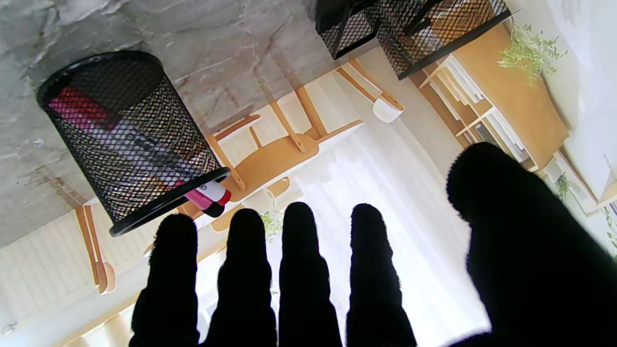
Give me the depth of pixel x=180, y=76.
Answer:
about 0.253 metres
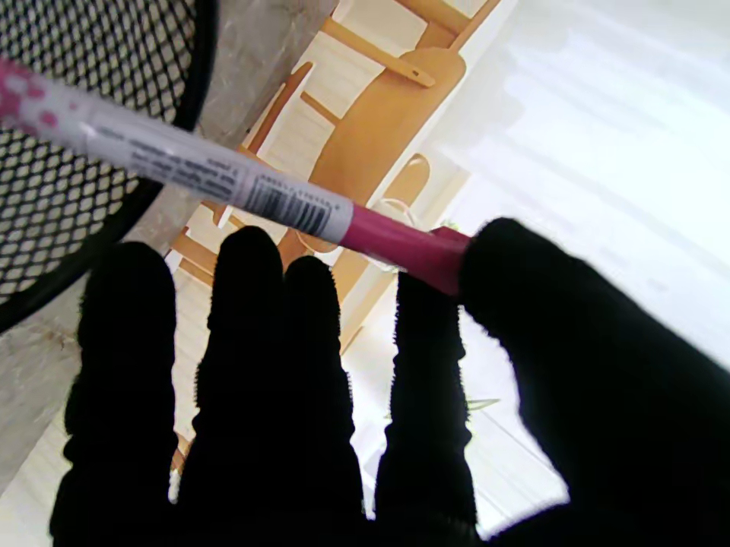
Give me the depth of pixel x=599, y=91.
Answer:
about 0.287 metres
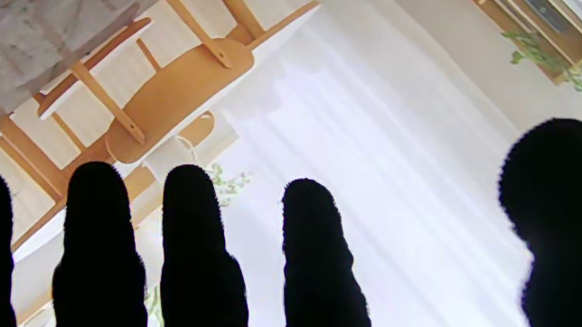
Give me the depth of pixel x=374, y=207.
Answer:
about 0.497 metres
